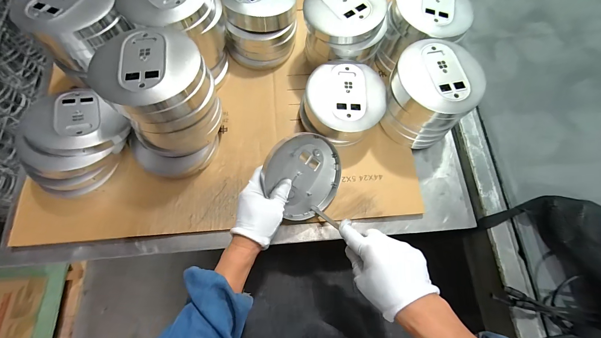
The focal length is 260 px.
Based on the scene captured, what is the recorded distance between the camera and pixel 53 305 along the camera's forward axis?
0.88m

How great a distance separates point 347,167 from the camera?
0.46 m

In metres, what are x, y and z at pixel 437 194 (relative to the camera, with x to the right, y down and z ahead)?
(0.240, 0.045, 0.457)

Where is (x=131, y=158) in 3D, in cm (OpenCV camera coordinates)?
(-28.4, -1.7, 43.9)

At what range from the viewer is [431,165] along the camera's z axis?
18.45 inches

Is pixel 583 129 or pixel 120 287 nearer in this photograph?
pixel 583 129

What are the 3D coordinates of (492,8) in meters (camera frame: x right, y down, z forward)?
(0.400, -0.334, 0.543)

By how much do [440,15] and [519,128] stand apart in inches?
9.85

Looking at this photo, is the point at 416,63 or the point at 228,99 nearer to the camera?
the point at 416,63

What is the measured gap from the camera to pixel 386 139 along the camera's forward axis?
0.48m

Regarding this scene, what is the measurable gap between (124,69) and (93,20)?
0.12 metres

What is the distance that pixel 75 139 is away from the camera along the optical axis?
1.201 ft

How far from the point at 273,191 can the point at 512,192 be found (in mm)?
398

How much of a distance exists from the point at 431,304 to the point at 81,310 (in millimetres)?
1231

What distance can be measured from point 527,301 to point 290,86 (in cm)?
50.2

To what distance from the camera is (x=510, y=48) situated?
20.43 inches

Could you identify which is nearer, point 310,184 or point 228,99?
point 310,184

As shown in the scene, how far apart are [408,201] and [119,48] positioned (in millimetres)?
479

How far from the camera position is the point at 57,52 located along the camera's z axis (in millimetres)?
387

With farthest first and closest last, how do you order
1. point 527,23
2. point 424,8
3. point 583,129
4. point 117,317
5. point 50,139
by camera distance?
point 117,317, point 527,23, point 583,129, point 424,8, point 50,139

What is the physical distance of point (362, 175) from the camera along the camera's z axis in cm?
45.6

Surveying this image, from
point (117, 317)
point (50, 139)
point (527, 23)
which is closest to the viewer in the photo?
point (50, 139)

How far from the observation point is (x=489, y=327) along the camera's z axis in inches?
16.95
